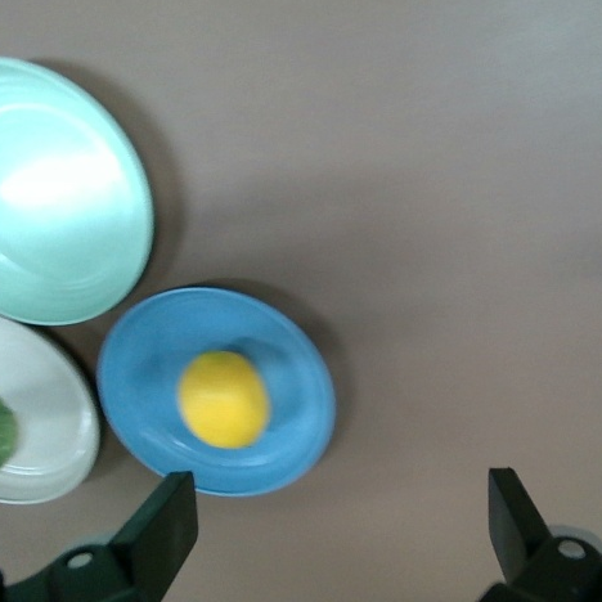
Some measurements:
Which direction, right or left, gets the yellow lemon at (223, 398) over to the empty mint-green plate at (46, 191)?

Left

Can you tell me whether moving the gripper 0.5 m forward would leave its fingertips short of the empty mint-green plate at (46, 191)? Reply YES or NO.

NO

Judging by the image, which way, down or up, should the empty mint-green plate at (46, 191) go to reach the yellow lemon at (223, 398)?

Down

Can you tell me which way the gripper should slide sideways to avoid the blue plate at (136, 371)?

Right

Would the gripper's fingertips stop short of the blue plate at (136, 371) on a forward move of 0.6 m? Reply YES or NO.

NO

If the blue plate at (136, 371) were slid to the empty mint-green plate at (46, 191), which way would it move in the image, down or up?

Up

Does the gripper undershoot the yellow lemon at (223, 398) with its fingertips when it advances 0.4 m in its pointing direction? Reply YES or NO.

NO

